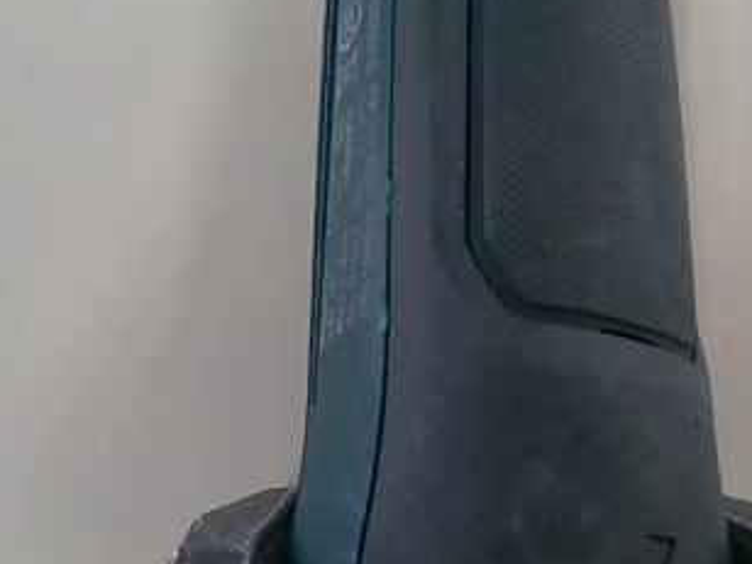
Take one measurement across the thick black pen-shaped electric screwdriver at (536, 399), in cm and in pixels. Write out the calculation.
True span ≈ 3.5 cm
Edges: (310, 407), (708, 394)
Apparent span = √((708 − 310)² + (407 − 394)²) = 398 px
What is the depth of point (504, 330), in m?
0.08
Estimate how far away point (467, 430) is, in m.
0.08
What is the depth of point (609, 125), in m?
0.09
